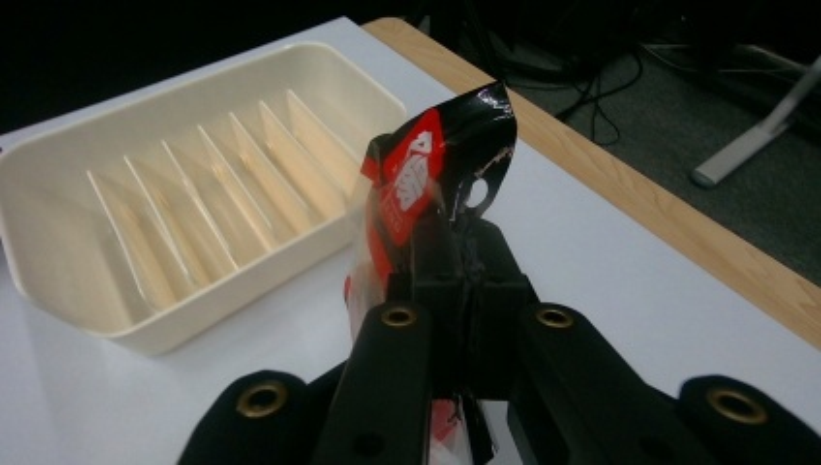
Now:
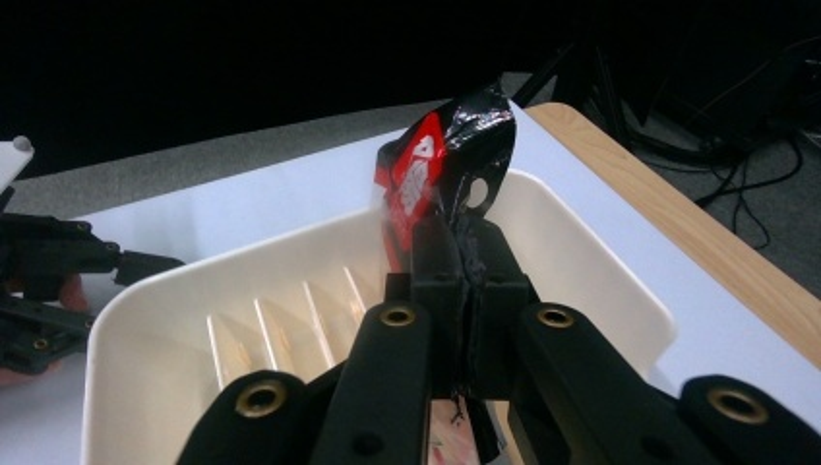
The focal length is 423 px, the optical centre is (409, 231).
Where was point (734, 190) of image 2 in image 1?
[591, 100]
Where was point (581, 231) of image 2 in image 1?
[359, 76]
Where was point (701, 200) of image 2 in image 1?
[566, 111]
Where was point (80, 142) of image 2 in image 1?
out of view
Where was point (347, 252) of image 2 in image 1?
[195, 119]
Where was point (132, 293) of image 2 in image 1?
[15, 150]
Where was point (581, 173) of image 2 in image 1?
[401, 65]
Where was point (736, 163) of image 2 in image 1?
[592, 77]
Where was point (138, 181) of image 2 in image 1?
hidden
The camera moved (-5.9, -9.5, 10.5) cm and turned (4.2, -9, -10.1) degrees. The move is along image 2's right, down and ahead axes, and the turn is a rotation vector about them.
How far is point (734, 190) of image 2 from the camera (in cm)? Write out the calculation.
Same point in image 1: (591, 100)
Lens distortion: small
With the camera's turn undone = (591, 100) rotated by (-4.2, 9, 10.1) degrees = (691, 165)
Disparity in x = 691 - 734 = -43 px
Pixels from centre = 691 - 409 = 282 px
Depth = (focal length * move right - pixels from centre * move ahead) / disparity = (423 * (-5.9) - 282 * 10.5) / (-43) = (-2495.7 - 2961) / (-43) = -5456.7 / (-43) = 126.9 cm
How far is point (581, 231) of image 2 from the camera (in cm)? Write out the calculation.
Same point in image 1: (359, 76)
Lens distortion: small
With the camera's turn undone = (359, 76) rotated by (-4.2, 9, 10.1) degrees = (450, 110)
Disparity in x = 450 - 581 = -131 px
Pixels from centre = 450 - 409 = 41 px
Depth = (focal length * move right - pixels from centre * move ahead) / disparity = (423 * (-5.9) - 41 * 10.5) / (-131) = (-2495.7 - 430.5) / (-131) = -2926.2 / (-131) = 22.3 cm
